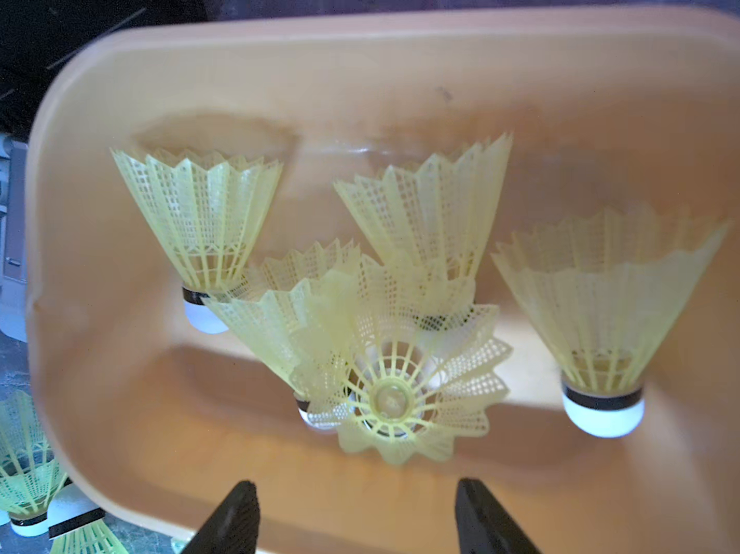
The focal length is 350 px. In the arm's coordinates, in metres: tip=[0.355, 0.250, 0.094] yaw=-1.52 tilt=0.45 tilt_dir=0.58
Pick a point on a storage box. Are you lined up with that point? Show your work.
Storage box: pixel (402, 70)
Spot straight below the gripper: (382, 438)
Offset right in the image ~ 0.007 m
Offset up in the image ~ 0.118 m
Image right, in the arm's axes = (cos(yaw), sin(yaw)) = (cos(-1.52), sin(-1.52)) = (0.051, -0.999)
Image up, in the arm's axes = (-sin(yaw), cos(yaw)) = (0.999, 0.051)
Move = offset right * image right + offset up * image up = 0.007 * (0.051, -0.999) + 0.118 * (0.999, 0.051) = (0.118, -0.001) m
Goal = tip + move = (0.355, 0.250) + (0.118, -0.001) = (0.473, 0.249) m
Distance to move = sqrt(0.118**2 + (-0.001)**2) = 0.118 m
Lined up (within 0.02 m)? 0.118 >= 0.02, so no
